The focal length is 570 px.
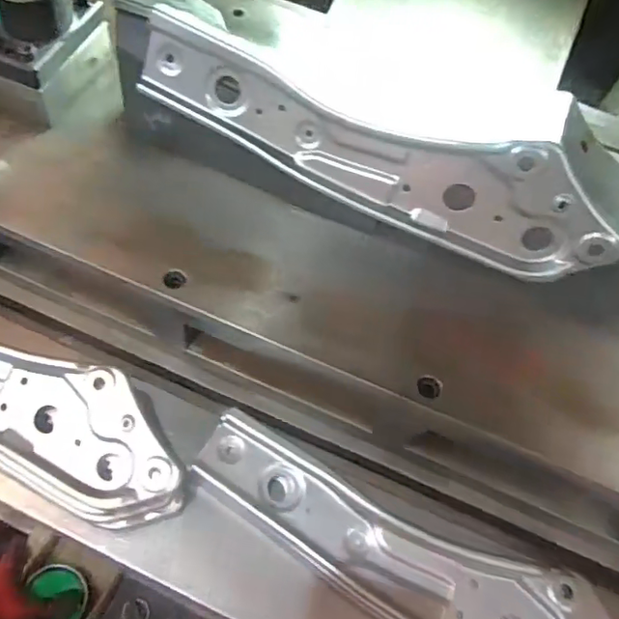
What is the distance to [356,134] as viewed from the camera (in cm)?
50.4

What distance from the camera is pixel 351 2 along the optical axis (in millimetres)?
1124

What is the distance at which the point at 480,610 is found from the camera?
517 millimetres

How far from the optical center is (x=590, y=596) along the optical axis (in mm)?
533

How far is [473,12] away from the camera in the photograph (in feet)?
3.890

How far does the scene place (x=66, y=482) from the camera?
1.588 ft

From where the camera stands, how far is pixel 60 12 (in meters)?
0.528

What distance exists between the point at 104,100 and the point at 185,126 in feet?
0.571

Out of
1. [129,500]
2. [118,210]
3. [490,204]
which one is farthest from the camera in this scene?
[118,210]

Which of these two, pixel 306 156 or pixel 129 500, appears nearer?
pixel 129 500

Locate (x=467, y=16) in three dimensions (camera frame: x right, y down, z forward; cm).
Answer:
(30.6, -58.7, 118.7)

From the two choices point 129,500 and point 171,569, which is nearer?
point 129,500

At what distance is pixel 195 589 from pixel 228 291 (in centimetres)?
31.4

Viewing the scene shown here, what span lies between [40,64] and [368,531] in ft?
1.797

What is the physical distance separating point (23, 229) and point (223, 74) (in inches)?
9.81

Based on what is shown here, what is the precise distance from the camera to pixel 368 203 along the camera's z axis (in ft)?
1.759

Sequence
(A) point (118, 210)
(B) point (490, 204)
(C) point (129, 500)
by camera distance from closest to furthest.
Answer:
(C) point (129, 500) → (B) point (490, 204) → (A) point (118, 210)

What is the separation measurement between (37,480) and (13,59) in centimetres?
40.2

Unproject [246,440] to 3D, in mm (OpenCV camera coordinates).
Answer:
(-65, 129, 550)

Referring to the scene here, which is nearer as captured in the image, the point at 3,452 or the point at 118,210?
the point at 3,452

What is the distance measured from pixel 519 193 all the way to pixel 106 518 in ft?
1.493

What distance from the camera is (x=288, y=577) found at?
608mm

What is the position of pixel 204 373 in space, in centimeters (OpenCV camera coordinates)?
(-12.0, 7.1, 61.1)
